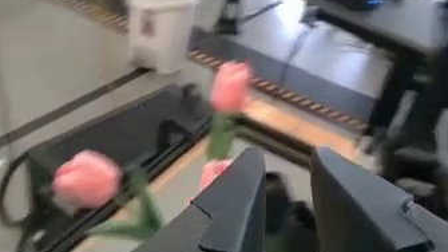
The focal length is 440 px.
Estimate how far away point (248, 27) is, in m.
3.745
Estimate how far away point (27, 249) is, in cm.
120.9
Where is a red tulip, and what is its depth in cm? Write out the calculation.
Pixel: (88, 177)
Opposite edges: (62, 166), (115, 193)
Size in the image = sqrt((115 - 62)^2 + (193 - 166)^2) = 59 px
True size: about 4.4 cm
Depth = focal length * true size / size in the image = 440 * 4.4 / 59 = 32.8 cm
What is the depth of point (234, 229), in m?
0.066
